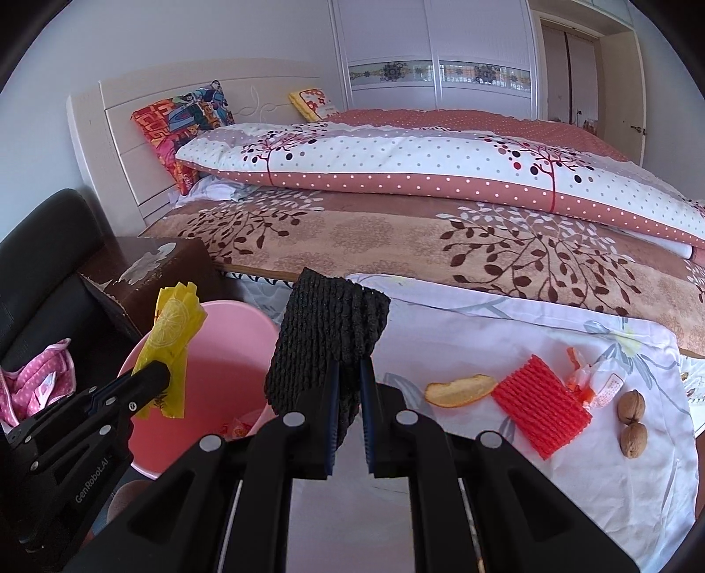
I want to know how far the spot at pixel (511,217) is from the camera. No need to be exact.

41 centimeters

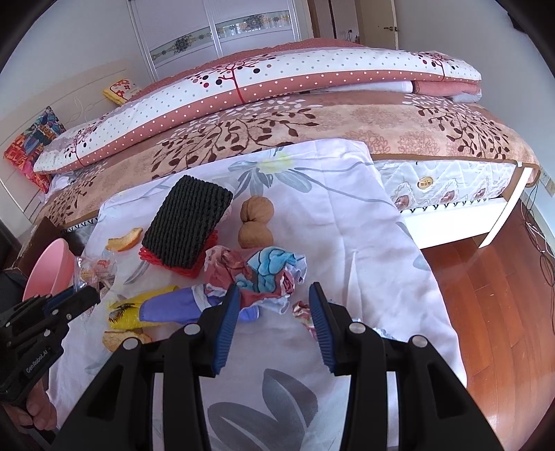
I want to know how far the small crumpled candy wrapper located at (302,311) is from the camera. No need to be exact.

15 centimeters

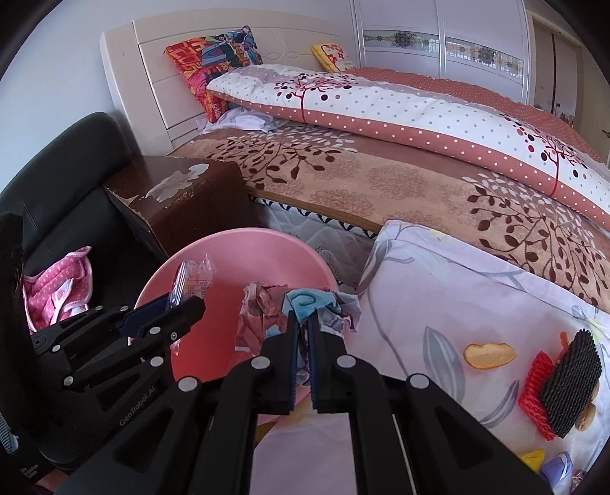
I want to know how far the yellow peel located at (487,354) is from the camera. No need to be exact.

15 centimeters

